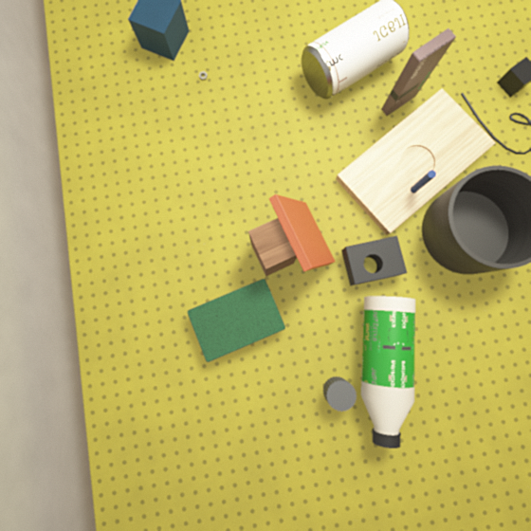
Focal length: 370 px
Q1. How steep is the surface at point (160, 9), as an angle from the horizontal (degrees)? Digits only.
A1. 0

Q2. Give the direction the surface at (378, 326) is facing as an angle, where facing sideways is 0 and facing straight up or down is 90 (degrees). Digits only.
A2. 50

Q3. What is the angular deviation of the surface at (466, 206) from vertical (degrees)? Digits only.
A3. 90

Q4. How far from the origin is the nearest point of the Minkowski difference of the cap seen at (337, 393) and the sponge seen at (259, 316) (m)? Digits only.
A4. 0.08

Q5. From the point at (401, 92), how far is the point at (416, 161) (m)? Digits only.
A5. 0.09

